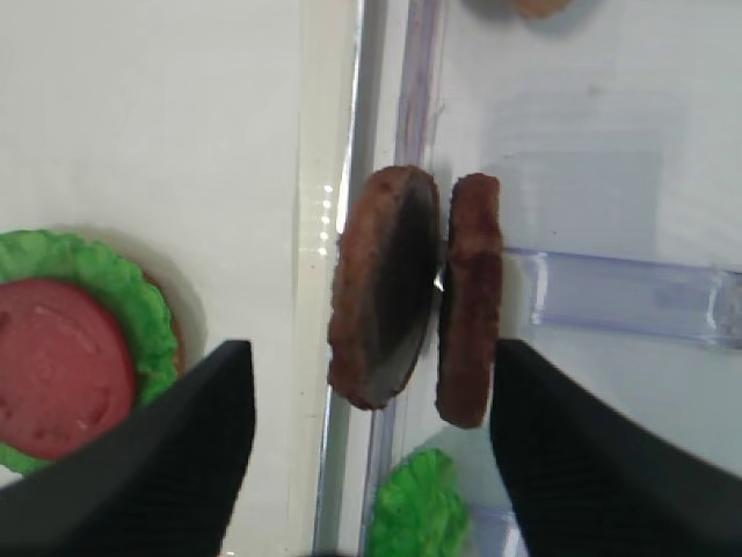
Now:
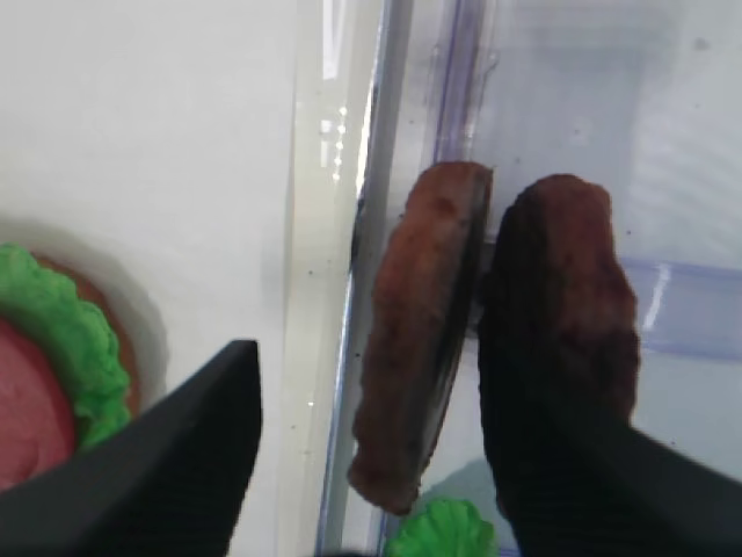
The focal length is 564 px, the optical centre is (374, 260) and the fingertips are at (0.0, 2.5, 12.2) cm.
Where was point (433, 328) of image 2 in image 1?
[374, 260]
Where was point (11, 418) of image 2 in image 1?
[91, 370]
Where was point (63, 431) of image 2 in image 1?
[128, 382]
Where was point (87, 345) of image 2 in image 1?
[148, 317]
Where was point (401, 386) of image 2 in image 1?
[353, 298]
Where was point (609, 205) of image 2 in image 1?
[497, 187]
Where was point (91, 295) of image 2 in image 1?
[152, 280]
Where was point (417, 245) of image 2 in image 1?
[364, 209]
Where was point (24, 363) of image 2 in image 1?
[103, 327]
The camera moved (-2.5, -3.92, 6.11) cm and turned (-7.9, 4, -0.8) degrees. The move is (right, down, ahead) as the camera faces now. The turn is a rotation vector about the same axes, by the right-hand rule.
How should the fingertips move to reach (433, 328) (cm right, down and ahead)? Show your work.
Match in image 1: (374, 260)
Lens distortion: small
With the camera's turn undone = (374, 260) rotated by (7.9, -4, 0.8) degrees = (335, 181)
Parallax in y = 181 - 328 = -147 px
Pixels from centre = 181 - 260 = -79 px
Depth = (focal length · move down - pixels from centre · move ahead) / parallax = (564 · (-3.92) - (-79) · 6.11) / (-147) = (-2210.88 - (-482.69)) / (-147) = -1728.19 / (-147) = 11.8 cm
Right of the camera = (x - centre x) · depth / focal length = (433 - 374) · 11.8 / 564 = 1.2 cm
Down from the camera = (y - centre y) · depth / focal length = (328 - 260) · 11.8 / 564 = 1.4 cm
Offset = (right, down, depth) - fingertips = (1.2, 1.4, 11.8) - (0.0, 2.5, 12.2) = (1.2, -1.1, -0.4) cm
If I closed now, would that point be between the fingertips? maybe
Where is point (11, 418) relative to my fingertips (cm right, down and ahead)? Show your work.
Match in image 1: (91, 370)
Lens distortion: small
With the camera's turn undone = (91, 370) rotated by (7.9, -4, 0.8) degrees = (44, 289)
Parallax in y = 289 - 418 = -129 px
Pixels from centre = 289 - 260 = 29 px
Depth = (focal length · move down - pixels from centre · move ahead) / parallax = (564 · (-3.92) - 29 · 6.11) / (-129) = (-2210.88 - 177.19) / (-129) = -2388.07 / (-129) = 18.5 cm
Right of the camera = (x - centre x) · depth / focal length = (11 - 374) · 18.5 / 564 = -11.9 cm
Down from the camera = (y - centre y) · depth / focal length = (418 - 260) · 18.5 / 564 = 5.2 cm
Offset = (right, down, depth) - fingertips = (-11.9, 5.2, 18.5) - (0.0, 2.5, 12.2) = (-11.9, 2.7, 6.3) cm
If I closed now, would that point be between the fingertips? no
